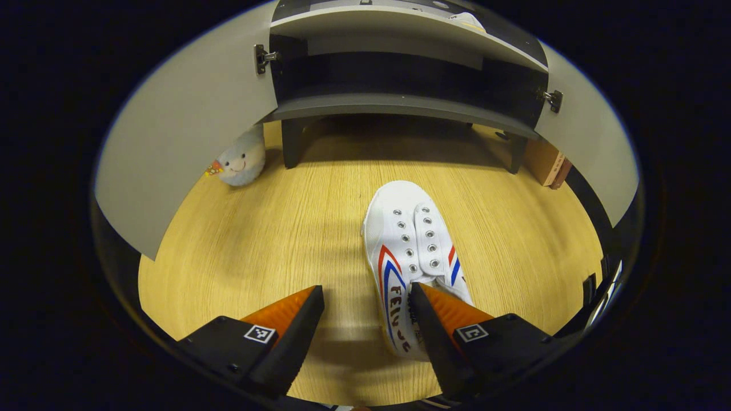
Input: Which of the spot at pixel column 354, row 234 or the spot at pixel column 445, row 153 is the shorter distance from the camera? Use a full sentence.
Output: Of the spot at pixel column 354, row 234 and the spot at pixel column 445, row 153, nearest the camera position is the spot at pixel column 354, row 234.
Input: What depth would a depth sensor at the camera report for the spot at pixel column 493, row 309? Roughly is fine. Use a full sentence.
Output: In this image, the depth of the spot at pixel column 493, row 309 is roughly 6 in.
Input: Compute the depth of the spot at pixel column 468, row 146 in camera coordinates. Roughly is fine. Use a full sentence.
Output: The spot at pixel column 468, row 146 lies at roughly 15 in from the camera.
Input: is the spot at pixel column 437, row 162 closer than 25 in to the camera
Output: Yep
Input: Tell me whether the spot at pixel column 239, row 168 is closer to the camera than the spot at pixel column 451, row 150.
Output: Yep
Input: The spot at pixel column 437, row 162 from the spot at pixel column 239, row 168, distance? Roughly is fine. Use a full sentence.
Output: The distance separating the spot at pixel column 437, row 162 and the spot at pixel column 239, row 168 is roughly 14 in.
